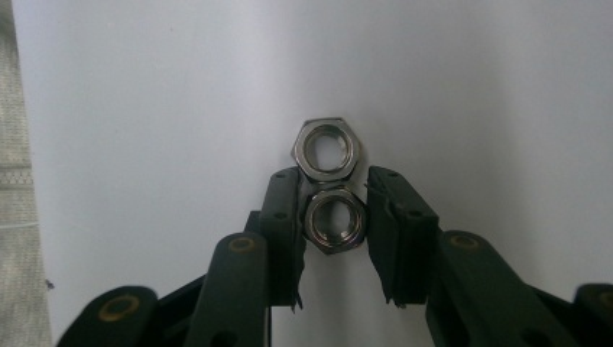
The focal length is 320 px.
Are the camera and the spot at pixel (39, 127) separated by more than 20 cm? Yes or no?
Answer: No.
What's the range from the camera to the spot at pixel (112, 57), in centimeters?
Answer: About 11.3 cm.
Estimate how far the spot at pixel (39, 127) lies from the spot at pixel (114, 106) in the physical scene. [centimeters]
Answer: About 2.8 cm.
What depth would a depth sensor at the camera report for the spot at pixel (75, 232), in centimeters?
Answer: About 11.1 cm.
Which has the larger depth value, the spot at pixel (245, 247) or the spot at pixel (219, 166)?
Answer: The spot at pixel (219, 166).
